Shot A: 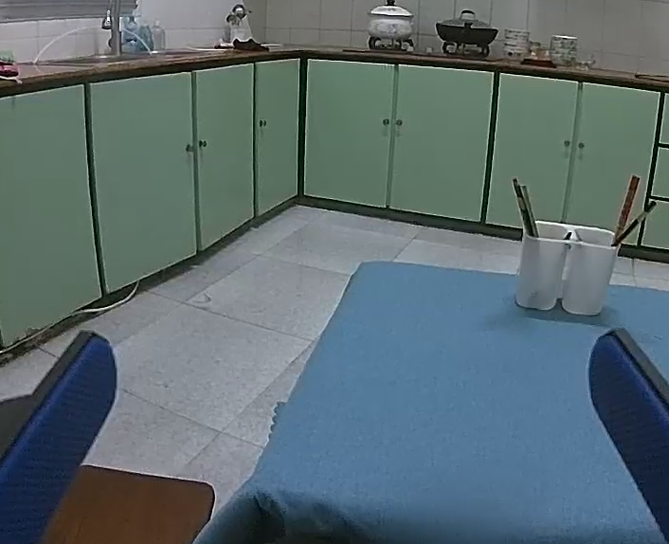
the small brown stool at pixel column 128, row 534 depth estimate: 77.1 cm
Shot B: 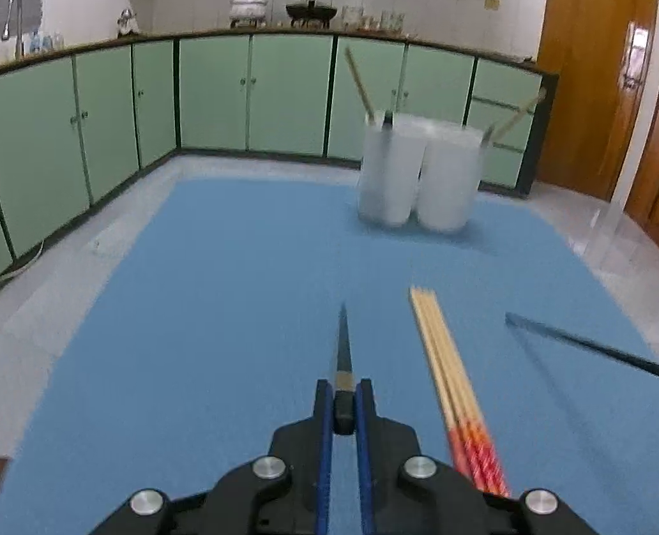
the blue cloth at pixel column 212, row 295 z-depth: 33.8 cm
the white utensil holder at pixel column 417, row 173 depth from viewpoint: 44.8 cm
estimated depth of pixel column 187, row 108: 213.0 cm
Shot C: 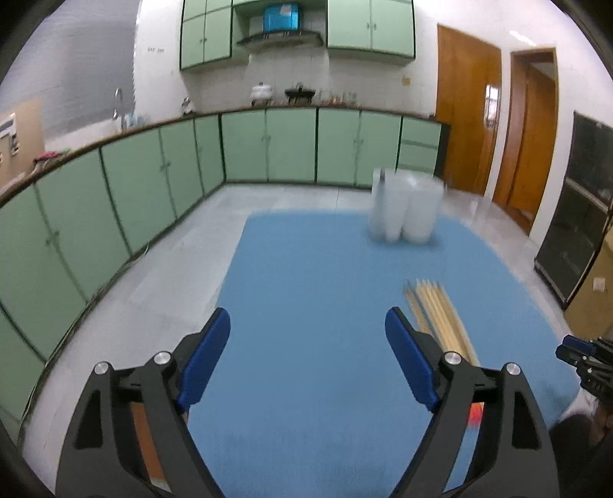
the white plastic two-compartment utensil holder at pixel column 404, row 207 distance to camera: 42.0 cm
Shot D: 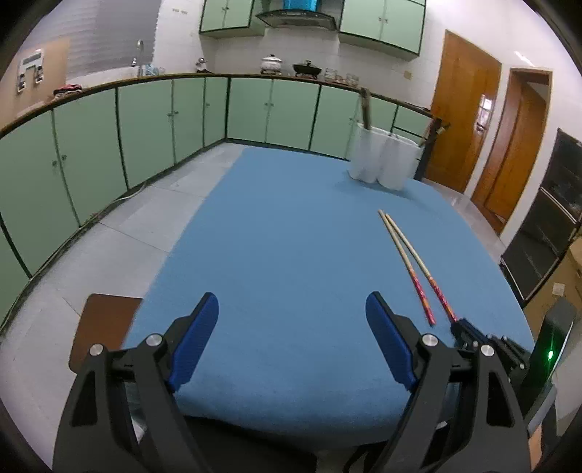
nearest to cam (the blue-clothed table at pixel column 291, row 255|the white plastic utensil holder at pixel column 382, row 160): the blue-clothed table
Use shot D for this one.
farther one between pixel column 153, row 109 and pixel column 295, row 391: pixel column 153, row 109
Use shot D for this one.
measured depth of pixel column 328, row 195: 40.2 cm
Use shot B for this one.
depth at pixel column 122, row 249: 134.0 cm
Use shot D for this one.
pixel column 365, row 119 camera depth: 38.7 cm
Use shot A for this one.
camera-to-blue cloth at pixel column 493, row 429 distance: 62.0 cm
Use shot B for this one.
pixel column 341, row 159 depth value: 217.5 cm
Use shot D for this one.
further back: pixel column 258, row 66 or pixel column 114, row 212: pixel column 258, row 66
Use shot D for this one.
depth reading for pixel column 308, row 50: 184.9 cm
